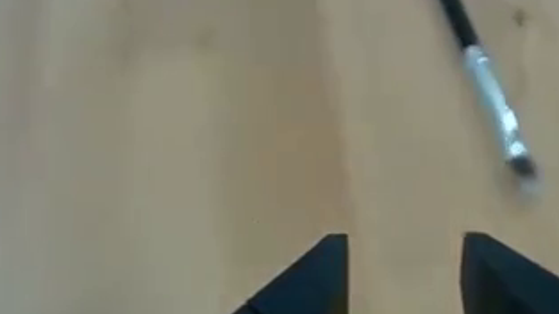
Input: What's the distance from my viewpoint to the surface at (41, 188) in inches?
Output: 10.1 inches.
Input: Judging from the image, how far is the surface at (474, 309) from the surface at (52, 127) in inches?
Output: 8.8 inches.
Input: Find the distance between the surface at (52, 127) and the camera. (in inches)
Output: 10.6 inches.
